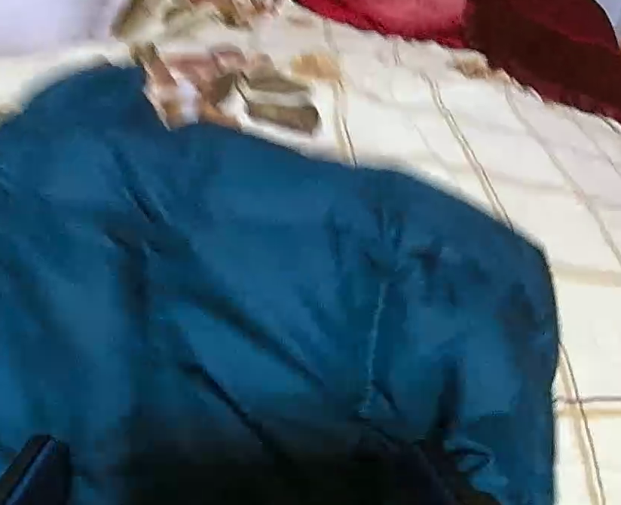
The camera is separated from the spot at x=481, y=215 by 0.149 meters.
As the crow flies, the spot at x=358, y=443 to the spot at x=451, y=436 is 0.023 meters.
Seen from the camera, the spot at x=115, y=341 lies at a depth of 0.105 meters.
